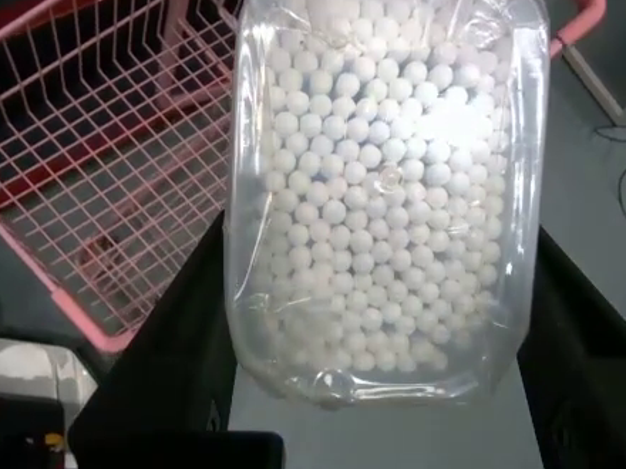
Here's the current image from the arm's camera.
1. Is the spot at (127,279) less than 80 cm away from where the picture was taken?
no
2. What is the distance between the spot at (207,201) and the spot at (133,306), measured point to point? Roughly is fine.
31 cm
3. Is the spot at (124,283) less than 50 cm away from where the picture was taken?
no
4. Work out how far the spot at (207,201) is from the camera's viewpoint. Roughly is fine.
120 cm
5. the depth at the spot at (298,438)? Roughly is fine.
110 cm
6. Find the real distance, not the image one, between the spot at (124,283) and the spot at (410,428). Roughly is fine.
78 cm
